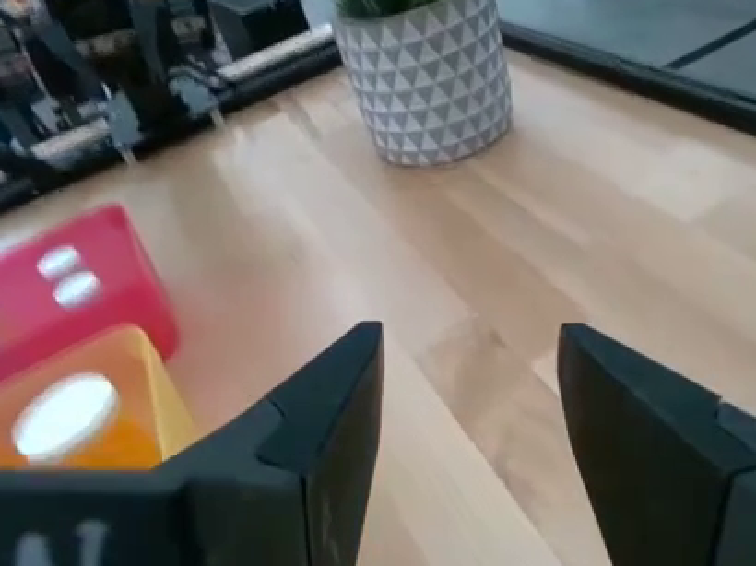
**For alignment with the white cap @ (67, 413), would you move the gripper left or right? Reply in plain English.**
Measured against the claw, the white cap @ (67, 413) lies left.

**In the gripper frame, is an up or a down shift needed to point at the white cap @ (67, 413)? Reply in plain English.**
To aim directly at the white cap @ (67, 413), the end effector must shift, in its own frame, down.

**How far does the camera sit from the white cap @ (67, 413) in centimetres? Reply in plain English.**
The depth at the white cap @ (67, 413) is 27 cm.

